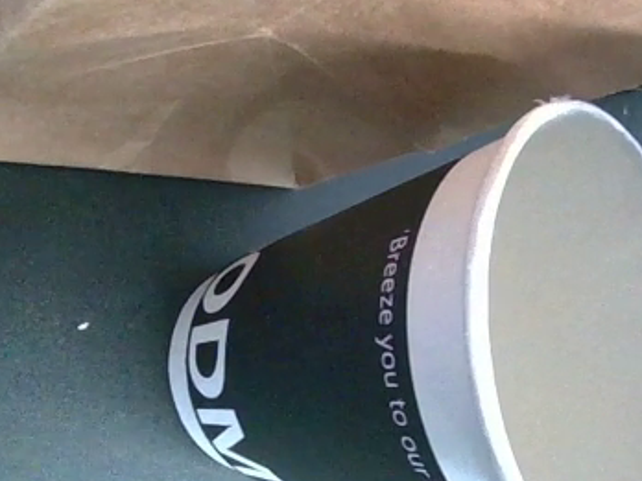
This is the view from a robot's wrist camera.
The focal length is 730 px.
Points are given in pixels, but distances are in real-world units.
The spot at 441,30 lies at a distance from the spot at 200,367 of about 9.3 centimeters.
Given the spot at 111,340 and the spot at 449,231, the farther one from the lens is the spot at 111,340.
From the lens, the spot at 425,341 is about 11.4 centimeters away.
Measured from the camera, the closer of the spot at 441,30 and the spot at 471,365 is the spot at 471,365.
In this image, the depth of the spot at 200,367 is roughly 17.3 centimeters.
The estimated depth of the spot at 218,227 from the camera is 21.0 centimeters.
